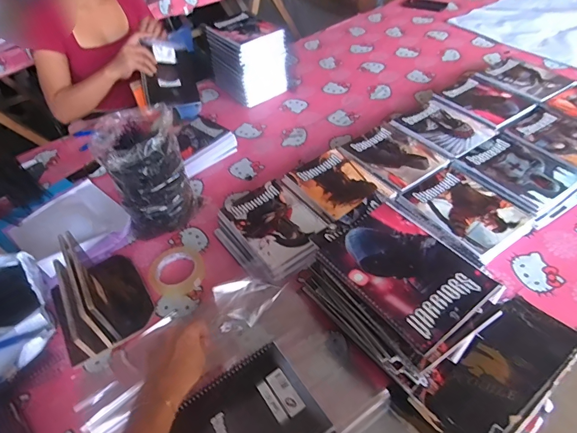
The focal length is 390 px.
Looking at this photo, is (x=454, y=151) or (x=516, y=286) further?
(x=454, y=151)

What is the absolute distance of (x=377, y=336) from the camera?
1.785 feet

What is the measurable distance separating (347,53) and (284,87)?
13.34 inches

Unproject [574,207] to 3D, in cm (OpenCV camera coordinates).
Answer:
(60.6, -2.0, 82.9)

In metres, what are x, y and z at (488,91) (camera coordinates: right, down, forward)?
(0.552, -0.343, 1.079)

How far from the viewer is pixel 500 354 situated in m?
0.628

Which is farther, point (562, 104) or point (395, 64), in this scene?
point (395, 64)

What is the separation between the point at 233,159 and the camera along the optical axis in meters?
1.052

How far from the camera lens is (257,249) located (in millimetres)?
752

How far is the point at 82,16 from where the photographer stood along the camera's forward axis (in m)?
1.180

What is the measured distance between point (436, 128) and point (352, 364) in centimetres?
63.1

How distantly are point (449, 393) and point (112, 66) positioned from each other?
1.123m

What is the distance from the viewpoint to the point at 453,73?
1.279 metres

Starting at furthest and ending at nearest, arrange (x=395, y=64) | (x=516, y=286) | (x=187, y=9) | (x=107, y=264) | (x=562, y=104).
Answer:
(x=187, y=9), (x=395, y=64), (x=562, y=104), (x=107, y=264), (x=516, y=286)

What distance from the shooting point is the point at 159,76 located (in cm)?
116.7

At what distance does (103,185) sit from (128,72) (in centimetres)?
34.1

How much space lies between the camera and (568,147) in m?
0.899

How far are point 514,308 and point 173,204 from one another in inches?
26.33

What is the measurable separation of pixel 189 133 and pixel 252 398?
729 millimetres

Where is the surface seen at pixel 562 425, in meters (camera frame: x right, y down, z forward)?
(0.935, 0.712, 1.339)

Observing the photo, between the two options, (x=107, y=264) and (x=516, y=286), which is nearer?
(x=516, y=286)

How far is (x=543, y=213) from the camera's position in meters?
0.775

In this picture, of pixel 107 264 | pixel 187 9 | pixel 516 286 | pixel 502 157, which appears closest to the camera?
pixel 516 286
